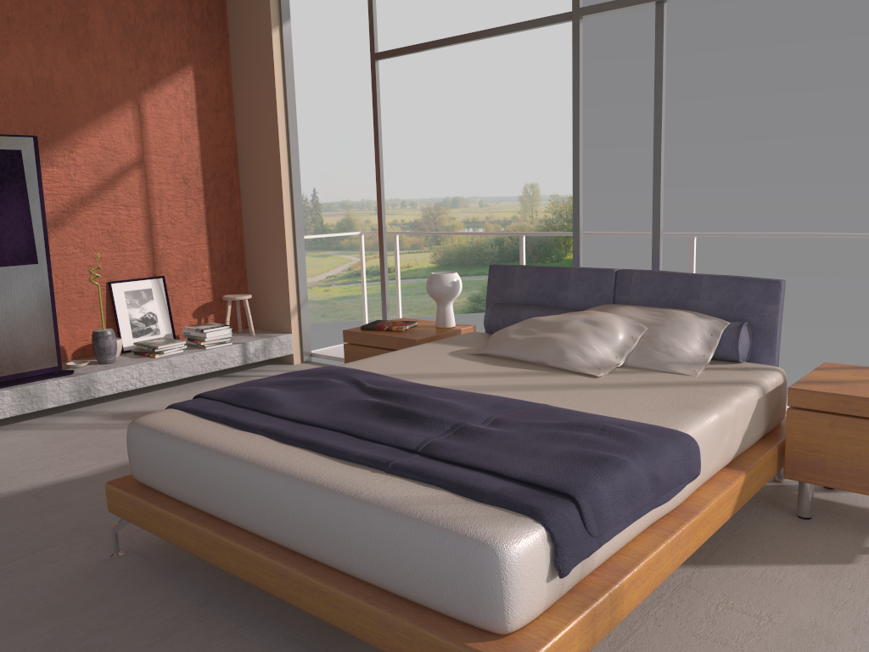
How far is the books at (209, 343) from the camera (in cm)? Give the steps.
Edge pixels: (187, 342), (231, 341)
True size ≈ 35.6 cm
Size in the image = √((231 - 187)² + (342 - 341)²) = 44 px
Focal length ≈ 750 px
Distance from the camera = focal length × true size / size in the image = 750 × 35.6 / 44 = 606.8 cm
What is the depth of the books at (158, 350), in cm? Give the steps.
Edge pixels: (132, 351), (187, 347)
True size ≈ 41.7 cm
Size in the image = √((187 - 132)² + (351 - 347)²) = 55 px
Distance from the camera = focal length × true size / size in the image = 750 × 41.7 / 55 = 568.6 cm
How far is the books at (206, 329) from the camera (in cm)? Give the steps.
Edge pixels: (182, 332), (230, 329)
True size ≈ 38.2 cm
Size in the image = √((230 - 182)² + (332 - 329)²) = 48 px
Distance from the camera = focal length × true size / size in the image = 750 × 38.2 / 48 = 596.9 cm
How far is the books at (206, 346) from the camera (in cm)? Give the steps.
Edge pixels: (186, 344), (232, 343)
True size ≈ 36.9 cm
Size in the image = √((232 - 186)² + (344 - 343)²) = 46 px
Distance from the camera = focal length × true size / size in the image = 750 × 36.9 / 46 = 601.6 cm
